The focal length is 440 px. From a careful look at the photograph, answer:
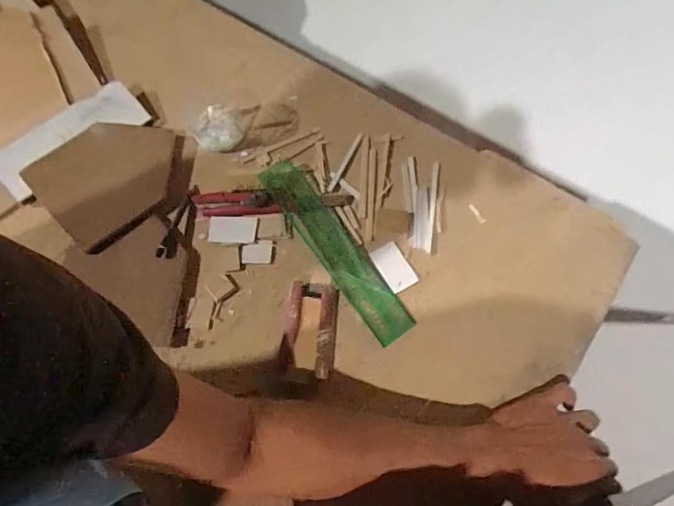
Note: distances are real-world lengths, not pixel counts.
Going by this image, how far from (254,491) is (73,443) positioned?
0.505 feet

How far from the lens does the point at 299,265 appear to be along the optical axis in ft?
1.633

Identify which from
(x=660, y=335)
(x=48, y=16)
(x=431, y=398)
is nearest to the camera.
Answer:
(x=431, y=398)

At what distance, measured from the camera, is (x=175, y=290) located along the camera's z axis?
1.617 feet

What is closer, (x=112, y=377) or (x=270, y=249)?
(x=112, y=377)

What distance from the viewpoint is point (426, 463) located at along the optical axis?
371 millimetres

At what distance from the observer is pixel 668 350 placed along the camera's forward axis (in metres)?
0.812

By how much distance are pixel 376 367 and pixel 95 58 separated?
57.1 cm

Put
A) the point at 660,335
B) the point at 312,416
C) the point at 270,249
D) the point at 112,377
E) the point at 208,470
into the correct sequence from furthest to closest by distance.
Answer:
the point at 660,335
the point at 270,249
the point at 312,416
the point at 208,470
the point at 112,377

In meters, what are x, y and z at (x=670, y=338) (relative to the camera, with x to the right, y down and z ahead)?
(0.614, 0.157, 0.810)

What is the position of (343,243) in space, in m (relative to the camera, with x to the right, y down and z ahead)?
(0.007, -0.010, 0.505)

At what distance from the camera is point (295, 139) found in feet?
1.805

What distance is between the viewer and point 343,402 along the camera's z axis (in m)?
0.412

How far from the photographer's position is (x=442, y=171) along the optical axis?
0.532 meters

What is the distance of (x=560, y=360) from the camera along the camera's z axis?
454mm

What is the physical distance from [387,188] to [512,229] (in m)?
0.151

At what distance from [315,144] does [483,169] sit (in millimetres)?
208

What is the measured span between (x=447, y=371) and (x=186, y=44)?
0.620 metres

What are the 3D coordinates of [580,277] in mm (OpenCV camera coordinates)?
(263, 26, 477)

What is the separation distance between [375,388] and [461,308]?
12.4 centimetres

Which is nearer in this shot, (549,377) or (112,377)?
(112,377)

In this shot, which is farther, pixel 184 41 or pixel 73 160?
pixel 184 41

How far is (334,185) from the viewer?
53.6 centimetres
